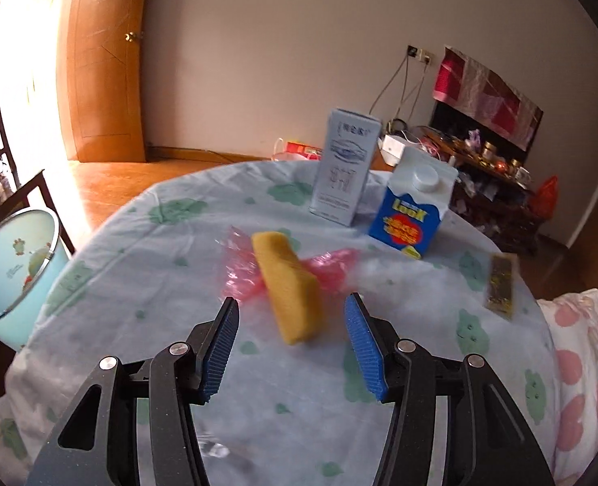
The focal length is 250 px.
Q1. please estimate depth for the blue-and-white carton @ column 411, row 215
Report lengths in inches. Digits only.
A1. 10.2

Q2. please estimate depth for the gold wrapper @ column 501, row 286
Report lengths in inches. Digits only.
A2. 9.3

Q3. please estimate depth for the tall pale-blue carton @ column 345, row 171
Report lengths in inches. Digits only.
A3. 10.4

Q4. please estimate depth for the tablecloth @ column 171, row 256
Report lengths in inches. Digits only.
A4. 8.4

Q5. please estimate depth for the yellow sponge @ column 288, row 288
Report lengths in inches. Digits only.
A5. 6.6

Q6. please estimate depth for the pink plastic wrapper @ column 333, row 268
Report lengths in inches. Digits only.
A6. 8.1

